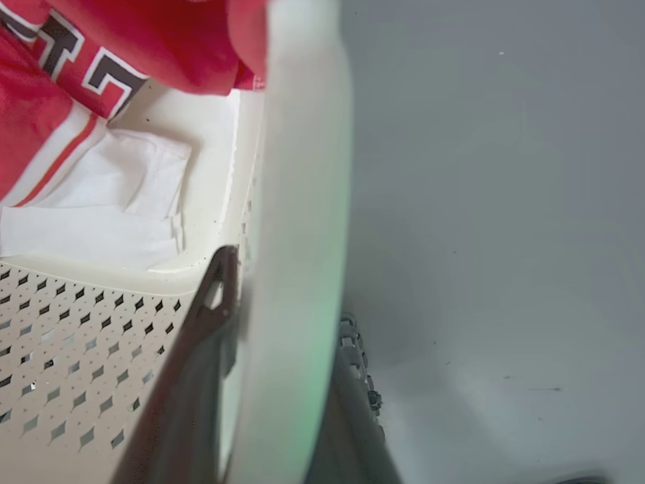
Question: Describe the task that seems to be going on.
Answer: The gripper seems to be handling clothing in a laundry basket, either putting it in or taking it out.

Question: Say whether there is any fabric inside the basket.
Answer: Yes, there is.

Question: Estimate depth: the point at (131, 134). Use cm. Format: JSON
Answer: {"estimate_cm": 20.3}

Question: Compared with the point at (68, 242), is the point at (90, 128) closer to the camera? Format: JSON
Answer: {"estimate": true}

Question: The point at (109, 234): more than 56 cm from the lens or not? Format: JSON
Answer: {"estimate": false}

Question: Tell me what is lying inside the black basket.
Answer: The basket is white or cream rather than black, and it holds red and white fabric.

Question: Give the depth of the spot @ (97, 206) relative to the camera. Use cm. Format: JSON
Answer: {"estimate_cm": 21.7}

